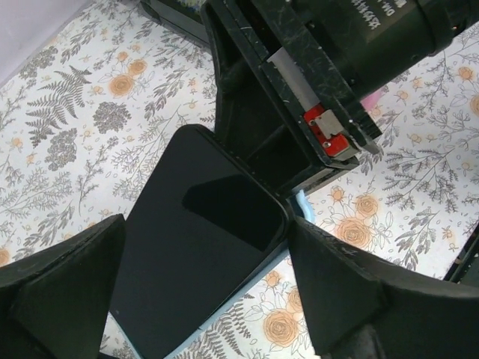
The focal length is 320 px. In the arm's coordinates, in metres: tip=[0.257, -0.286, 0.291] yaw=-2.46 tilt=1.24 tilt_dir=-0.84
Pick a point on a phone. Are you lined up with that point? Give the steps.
Phone: pixel (195, 239)
Going straight down, the gripper lands at: (202, 224)
Error right in the picture ≈ -0.004 m
Error up in the picture ≈ -0.005 m
Picture right, in the arm's axes = (cos(yaw), sin(yaw)) = (cos(-2.46), sin(-2.46)) = (-0.777, -0.630)
Picture up, in the arm's axes = (-sin(yaw), cos(yaw)) = (0.630, -0.777)
Move = error right × picture right + error up × picture up = -0.004 × (-0.777, -0.630) + (-0.005) × (0.630, -0.777) = (0.000, 0.006) m
New position = tip + move = (0.257, -0.286) + (0.000, 0.006) = (0.257, -0.280) m
Distance to move = √(0.000² + 0.006²) = 0.006 m
Lined up (within 0.02 m)? 0.006 < 0.02, so yes
